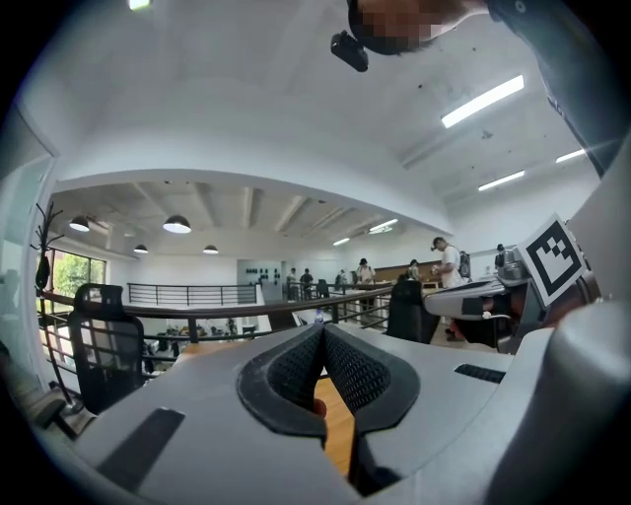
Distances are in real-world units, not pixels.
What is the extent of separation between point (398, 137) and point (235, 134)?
2.76 m

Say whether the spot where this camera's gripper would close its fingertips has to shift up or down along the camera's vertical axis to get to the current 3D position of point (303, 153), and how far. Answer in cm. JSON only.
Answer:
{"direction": "up", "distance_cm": 122.6}

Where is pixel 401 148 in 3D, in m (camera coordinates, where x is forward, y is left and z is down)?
(2.461, -1.676, -2.118)

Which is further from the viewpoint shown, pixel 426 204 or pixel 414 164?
pixel 426 204

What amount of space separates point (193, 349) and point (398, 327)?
1.48 meters

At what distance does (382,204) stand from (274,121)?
6.105 ft

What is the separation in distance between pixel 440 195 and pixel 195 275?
30.995 feet

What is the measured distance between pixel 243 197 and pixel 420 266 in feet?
22.00

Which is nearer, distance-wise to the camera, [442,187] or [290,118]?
[290,118]

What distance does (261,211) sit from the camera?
523.2 cm

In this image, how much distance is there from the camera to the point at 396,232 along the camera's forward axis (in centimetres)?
579.2

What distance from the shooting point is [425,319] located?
81.2 cm

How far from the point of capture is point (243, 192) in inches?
158.19

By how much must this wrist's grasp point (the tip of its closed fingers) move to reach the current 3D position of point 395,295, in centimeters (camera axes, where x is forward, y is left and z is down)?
(102.5, -62.4, 31.0)

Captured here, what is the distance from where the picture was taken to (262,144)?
1.35 m

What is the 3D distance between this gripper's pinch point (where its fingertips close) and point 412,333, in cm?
114.7

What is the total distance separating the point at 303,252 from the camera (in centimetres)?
698.7

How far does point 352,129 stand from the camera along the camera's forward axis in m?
2.13

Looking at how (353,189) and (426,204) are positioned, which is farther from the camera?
(426,204)

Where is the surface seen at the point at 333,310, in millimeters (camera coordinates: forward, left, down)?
(1481, -145, 607)

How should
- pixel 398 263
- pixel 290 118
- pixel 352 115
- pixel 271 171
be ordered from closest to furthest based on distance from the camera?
pixel 271 171 < pixel 290 118 < pixel 352 115 < pixel 398 263

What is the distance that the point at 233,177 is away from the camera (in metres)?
1.20

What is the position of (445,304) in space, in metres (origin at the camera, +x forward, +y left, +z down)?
(0.138, -0.146, 0.061)

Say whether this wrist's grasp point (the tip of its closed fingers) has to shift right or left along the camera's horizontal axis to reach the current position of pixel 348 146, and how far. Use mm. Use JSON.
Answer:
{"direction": "right", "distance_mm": 442}

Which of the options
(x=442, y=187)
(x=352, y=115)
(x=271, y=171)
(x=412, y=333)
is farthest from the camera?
(x=442, y=187)

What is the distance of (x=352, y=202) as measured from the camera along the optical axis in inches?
74.47

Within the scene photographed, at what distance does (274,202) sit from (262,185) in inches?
143.69
